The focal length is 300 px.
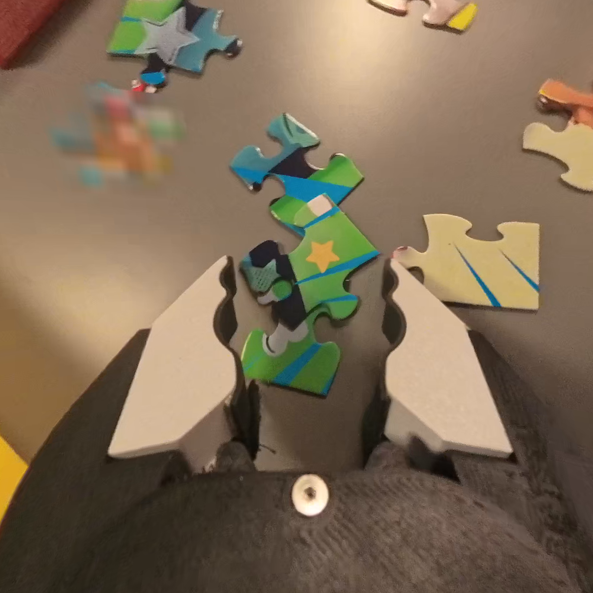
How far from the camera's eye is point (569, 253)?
0.142 m

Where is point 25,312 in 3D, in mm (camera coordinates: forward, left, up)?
(166, 142, -8)

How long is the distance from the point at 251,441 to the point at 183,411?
89 mm

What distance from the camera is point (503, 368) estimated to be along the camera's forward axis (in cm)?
7.6

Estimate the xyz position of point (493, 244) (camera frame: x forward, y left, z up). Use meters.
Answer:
(0.146, -0.101, 0.026)

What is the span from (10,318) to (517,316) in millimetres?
260

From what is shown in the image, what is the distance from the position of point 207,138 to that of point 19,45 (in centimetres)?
12.9

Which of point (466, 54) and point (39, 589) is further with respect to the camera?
point (466, 54)

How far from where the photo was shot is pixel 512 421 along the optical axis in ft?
0.209

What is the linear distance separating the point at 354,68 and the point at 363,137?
43mm

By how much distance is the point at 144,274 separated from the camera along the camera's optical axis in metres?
0.163

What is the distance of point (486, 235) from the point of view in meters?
0.148

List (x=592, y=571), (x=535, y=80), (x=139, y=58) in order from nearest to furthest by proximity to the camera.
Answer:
(x=592, y=571)
(x=535, y=80)
(x=139, y=58)

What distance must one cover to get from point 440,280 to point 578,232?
74mm

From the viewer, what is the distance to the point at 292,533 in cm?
4.7

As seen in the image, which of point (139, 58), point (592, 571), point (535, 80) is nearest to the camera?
point (592, 571)

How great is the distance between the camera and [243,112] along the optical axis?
169 millimetres

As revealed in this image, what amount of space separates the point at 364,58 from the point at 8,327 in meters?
0.242

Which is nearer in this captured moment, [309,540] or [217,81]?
[309,540]

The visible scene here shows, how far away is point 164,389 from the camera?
75mm

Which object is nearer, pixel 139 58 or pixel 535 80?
pixel 535 80

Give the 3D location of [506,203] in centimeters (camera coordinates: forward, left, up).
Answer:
(14.8, -10.9, 4.9)

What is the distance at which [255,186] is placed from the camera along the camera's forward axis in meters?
0.163
